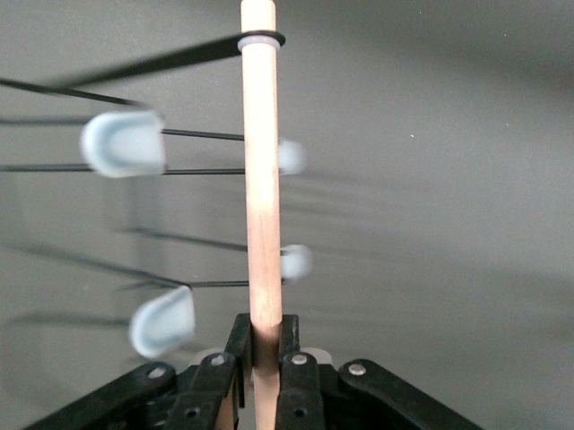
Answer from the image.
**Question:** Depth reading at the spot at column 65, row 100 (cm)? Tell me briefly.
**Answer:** I'd say 43.9 cm.

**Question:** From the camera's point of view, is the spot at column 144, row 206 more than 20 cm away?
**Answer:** yep

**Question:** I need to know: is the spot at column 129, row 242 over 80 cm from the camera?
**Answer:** nope

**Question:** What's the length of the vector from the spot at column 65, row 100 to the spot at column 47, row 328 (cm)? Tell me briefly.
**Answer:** 32.4 cm

